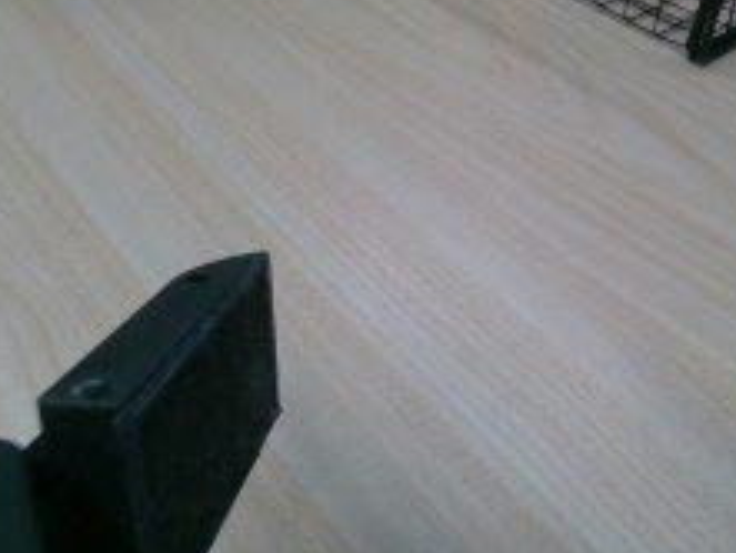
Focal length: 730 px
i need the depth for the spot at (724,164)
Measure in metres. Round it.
0.19 metres or so.
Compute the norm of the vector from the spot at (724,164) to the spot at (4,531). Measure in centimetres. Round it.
Close to 19 centimetres.
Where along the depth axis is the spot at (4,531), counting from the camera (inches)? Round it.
I'd estimate 2 inches.
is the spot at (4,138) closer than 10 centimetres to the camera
no
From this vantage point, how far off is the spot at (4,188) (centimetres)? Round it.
Depth: 19 centimetres.
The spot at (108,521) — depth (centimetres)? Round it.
It's 7 centimetres away.
